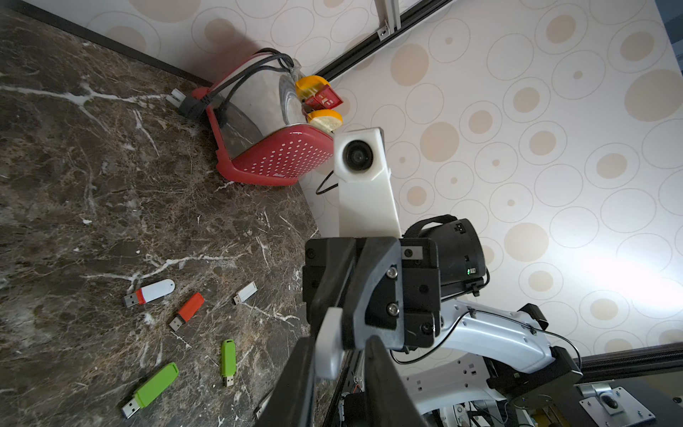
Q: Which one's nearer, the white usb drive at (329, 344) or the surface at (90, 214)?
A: The white usb drive at (329, 344)
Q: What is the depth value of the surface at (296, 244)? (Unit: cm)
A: Around 62.5 centimeters
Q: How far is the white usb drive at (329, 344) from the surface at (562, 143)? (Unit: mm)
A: Around 810 millimeters
